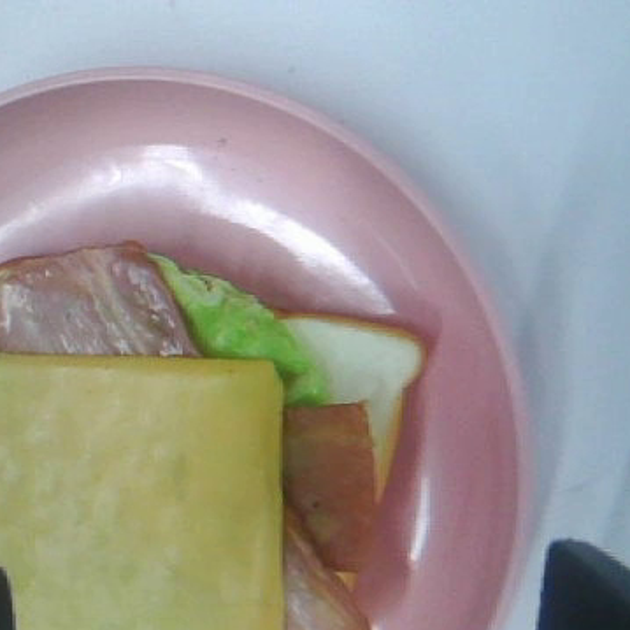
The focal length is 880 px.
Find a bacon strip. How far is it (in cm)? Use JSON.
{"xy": [86, 299], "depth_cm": 22.2}
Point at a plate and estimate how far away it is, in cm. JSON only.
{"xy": [227, 176], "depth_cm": 23.9}
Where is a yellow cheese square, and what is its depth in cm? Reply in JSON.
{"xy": [121, 492], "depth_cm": 21.8}
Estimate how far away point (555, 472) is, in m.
0.245
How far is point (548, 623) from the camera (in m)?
0.116
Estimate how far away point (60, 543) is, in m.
0.222
